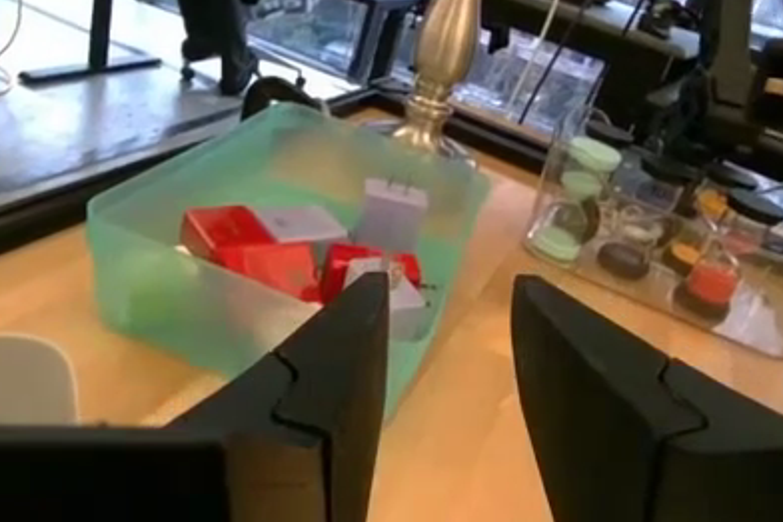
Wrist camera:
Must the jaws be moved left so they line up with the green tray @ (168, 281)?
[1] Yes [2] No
1

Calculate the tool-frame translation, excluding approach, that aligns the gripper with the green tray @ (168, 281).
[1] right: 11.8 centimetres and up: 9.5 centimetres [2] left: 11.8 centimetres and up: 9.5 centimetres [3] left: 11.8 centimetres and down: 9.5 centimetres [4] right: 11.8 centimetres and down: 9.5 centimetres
3

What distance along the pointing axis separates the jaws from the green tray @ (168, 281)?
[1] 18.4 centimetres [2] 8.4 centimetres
1

